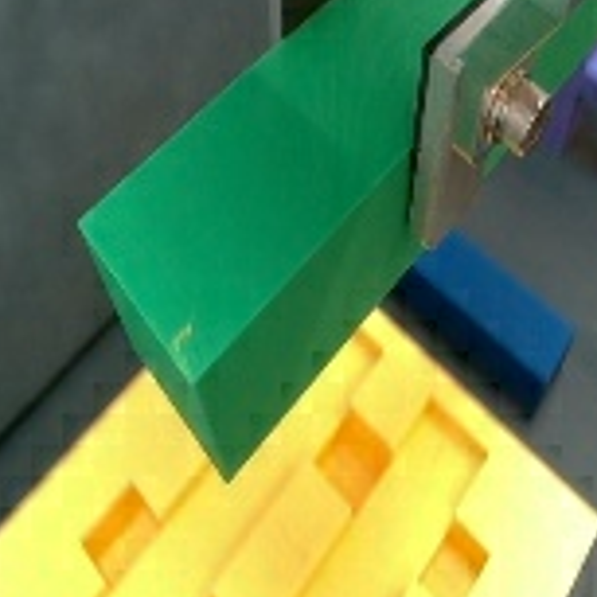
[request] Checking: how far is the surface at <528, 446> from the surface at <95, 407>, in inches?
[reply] 11.1
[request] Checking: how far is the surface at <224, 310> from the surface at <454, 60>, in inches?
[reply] 2.3
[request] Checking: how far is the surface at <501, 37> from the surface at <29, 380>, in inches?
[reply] 14.7
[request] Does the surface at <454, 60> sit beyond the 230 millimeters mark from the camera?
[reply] No
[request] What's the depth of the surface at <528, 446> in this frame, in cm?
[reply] 38.1
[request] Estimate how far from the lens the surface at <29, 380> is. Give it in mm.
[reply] 412
